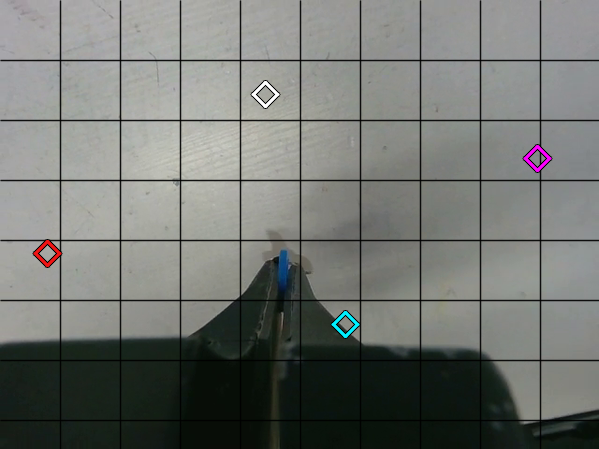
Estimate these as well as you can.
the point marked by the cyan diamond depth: 24.8 centimetres
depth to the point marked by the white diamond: 22.5 centimetres
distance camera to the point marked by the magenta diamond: 22.4 centimetres
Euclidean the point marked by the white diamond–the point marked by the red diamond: 18.1 centimetres
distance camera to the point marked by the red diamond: 24.8 centimetres
